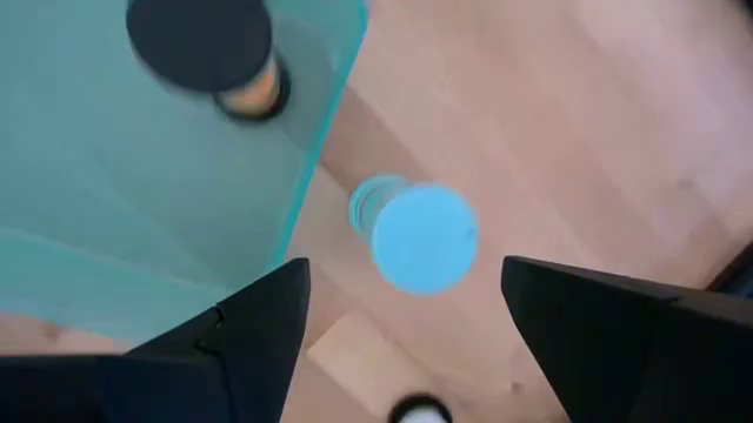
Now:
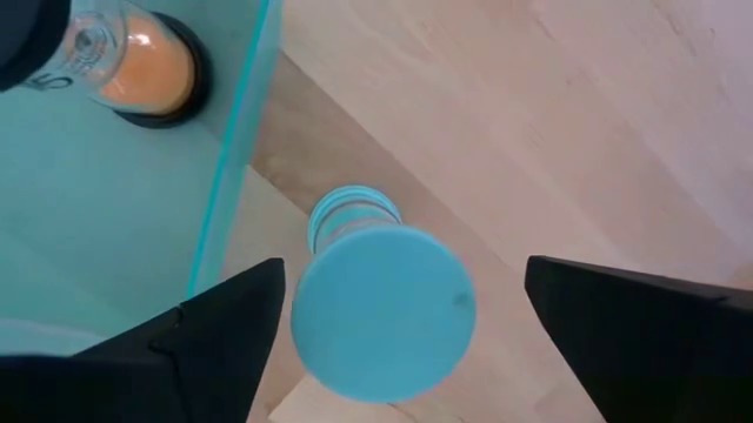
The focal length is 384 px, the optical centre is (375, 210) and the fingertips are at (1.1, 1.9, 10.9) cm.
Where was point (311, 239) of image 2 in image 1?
[353, 213]
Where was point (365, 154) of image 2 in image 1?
[394, 152]
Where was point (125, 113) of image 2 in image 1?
[229, 113]
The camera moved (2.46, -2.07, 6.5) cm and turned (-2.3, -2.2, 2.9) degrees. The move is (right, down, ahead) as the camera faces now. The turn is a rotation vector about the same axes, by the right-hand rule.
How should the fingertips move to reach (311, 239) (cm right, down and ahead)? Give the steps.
Match in image 1: (353, 213)
Lens distortion: small
With the camera's turn undone = (353, 213) rotated by (2.3, 2.2, -2.9) degrees = (368, 198)
Shift in x = 368 − 311 = 57 px
Pixels from centre = 368 − 375 = -7 px
Depth = (focal length × move right − pixels from centre × move ahead) ÷ shift = (384 × 2.46 − (-7) × 6.5) ÷ 57 = (944.64 − (-45.5)) ÷ 57 = 990.14 ÷ 57 = 17.4 cm
Right of the camera = (x − centre x) × depth ÷ focal length = (311 − 375) × 17.4 ÷ 384 = -2.9 cm
Down from the camera = (y − centre y) × depth ÷ focal length = (239 − 210) × 17.4 ÷ 384 = 1.3 cm
Offset = (right, down, depth) − fingertips = (-2.9, 1.3, 17.4) − (1.1, 1.9, 10.9) = (-4.0, -0.6, 6.5) cm
Between the fingers? no
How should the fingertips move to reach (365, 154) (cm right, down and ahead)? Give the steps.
Match in image 1: (394, 152)
Lens distortion: small
With the camera's turn undone = (394, 152) rotated by (2.3, 2.2, -2.9) degrees = (406, 135)
Shift in x = 406 − 365 = 41 px
Pixels from centre = 406 − 375 = 31 px
Depth = (focal length × move right − pixels from centre × move ahead) ÷ shift = (384 × 2.46 − 31 × 6.5) ÷ 41 = (944.64 − 201.5) ÷ 41 = 743.14 ÷ 41 = 18.1 cm
Right of the camera = (x − centre x) × depth ÷ focal length = (365 − 375) × 18.1 ÷ 384 = -0.5 cm
Down from the camera = (y − centre y) × depth ÷ focal length = (154 − 210) × 18.1 ÷ 384 = -2.6 cm
Offset = (right, down, depth) − fingertips = (-0.5, -2.6, 18.1) − (1.1, 1.9, 10.9) = (-1.6, -4.5, 7.2) cm
Between the fingers? no
